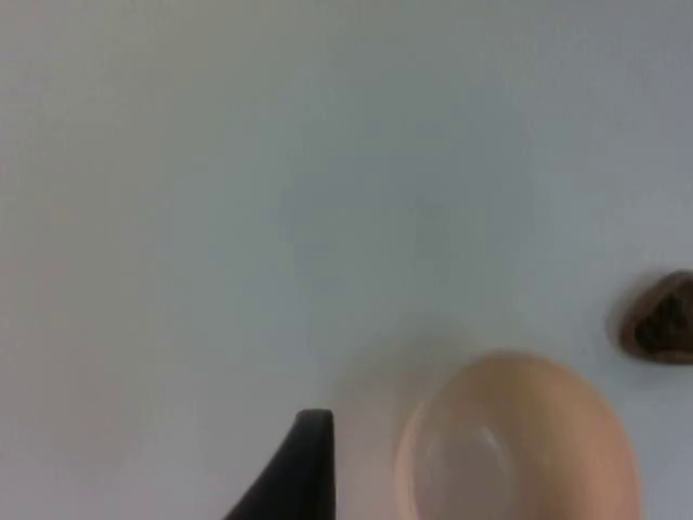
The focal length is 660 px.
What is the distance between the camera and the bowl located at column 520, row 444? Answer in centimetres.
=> It's 42.9 cm away.
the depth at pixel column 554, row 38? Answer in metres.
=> 0.581 m.
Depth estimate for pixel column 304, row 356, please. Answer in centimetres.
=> Around 39.6 cm.
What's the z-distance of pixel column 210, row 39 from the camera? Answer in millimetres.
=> The depth is 451 mm.
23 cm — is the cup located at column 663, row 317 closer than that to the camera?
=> No.
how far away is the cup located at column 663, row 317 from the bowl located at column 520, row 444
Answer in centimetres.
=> 15.7 cm
